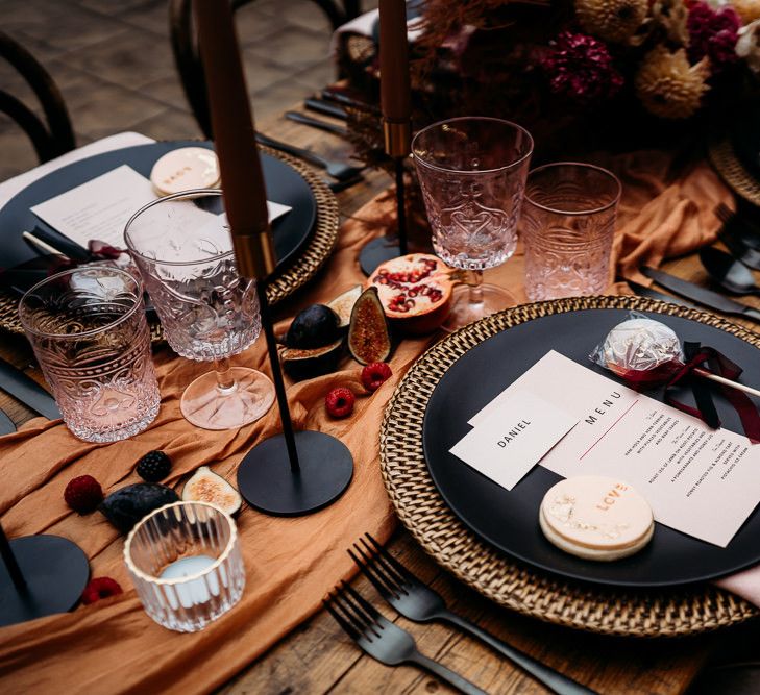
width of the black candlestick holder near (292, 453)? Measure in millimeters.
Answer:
70mm
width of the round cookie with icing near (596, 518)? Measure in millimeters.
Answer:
68mm
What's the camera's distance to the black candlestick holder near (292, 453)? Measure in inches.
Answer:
32.4in
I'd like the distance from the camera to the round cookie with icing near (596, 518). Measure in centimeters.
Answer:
74.2cm
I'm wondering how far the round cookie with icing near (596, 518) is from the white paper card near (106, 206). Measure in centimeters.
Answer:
50.3cm
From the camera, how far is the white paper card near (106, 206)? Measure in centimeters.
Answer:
103.2cm
